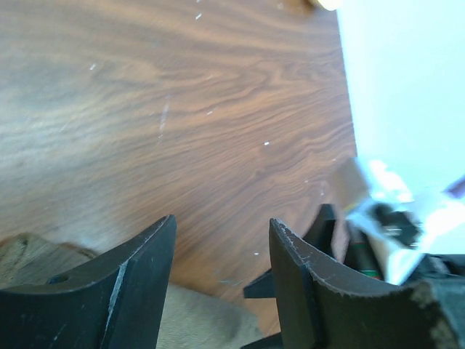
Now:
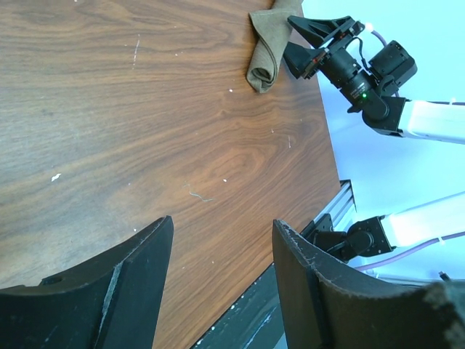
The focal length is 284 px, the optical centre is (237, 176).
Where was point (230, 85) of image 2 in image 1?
[266, 137]
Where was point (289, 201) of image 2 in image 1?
hidden
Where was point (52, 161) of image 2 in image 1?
hidden
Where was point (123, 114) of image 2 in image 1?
[147, 204]
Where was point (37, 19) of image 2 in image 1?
[42, 102]
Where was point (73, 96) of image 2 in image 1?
[85, 197]
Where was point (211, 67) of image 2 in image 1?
[247, 119]
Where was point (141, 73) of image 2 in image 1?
[168, 145]
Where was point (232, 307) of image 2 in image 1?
out of view
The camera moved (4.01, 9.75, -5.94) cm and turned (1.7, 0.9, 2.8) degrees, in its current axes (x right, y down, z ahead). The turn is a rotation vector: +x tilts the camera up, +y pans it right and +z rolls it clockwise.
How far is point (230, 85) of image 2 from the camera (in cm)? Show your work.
Match in image 1: (266, 137)
Lens distortion: small
Corrected for the turn = (266, 137) rotated by (-1.7, -0.9, -2.8) degrees = (260, 144)
Shift in y = 144 - 85 = 59 px
Pixels from centre = 144 - 176 = -32 px
Depth = (focal length * move down - pixels from centre * move ahead) / shift = (284 * 9.75 - (-32) * (-5.94)) / 59 = (2769 - 190.08) / 59 = 2578.92 / 59 = 43.7 cm
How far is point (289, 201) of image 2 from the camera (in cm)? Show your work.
Match in image 1: hidden, so can't triangulate
Estimated depth: about 53.7 cm
